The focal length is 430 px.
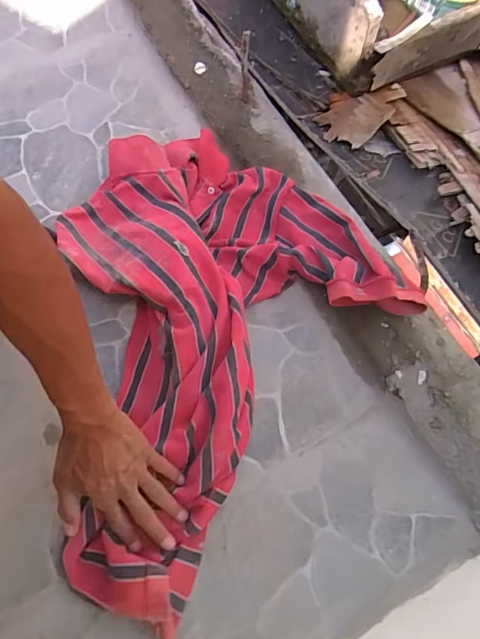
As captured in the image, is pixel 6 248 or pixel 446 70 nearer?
pixel 6 248

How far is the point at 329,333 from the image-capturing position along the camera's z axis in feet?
2.037

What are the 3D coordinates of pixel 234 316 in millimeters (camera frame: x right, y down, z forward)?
(-8, -6, 556)

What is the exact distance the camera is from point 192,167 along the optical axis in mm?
665

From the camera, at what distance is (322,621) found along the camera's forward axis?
0.492 metres

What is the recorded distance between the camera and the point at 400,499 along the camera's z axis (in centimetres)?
54.1

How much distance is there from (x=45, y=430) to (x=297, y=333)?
1.164ft

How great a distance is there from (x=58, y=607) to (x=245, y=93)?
783mm

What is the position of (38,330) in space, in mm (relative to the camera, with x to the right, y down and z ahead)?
(-164, 8, 348)

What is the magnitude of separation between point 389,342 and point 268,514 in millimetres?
268

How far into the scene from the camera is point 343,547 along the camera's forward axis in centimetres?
52.2

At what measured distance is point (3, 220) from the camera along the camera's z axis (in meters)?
0.280

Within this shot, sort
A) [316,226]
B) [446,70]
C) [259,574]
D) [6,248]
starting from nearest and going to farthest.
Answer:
[6,248] → [259,574] → [316,226] → [446,70]

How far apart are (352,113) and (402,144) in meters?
0.102

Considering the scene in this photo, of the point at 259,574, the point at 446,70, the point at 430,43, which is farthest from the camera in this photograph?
the point at 446,70

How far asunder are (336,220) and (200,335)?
265mm

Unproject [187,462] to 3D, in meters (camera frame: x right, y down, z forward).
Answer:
(-0.065, 0.170, 0.537)

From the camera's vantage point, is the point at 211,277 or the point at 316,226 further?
the point at 316,226

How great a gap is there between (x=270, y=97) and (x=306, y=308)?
417 millimetres

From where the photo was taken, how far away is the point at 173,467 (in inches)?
20.70

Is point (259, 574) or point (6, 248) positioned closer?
point (6, 248)

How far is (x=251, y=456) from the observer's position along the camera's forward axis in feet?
1.852

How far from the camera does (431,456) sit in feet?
1.807
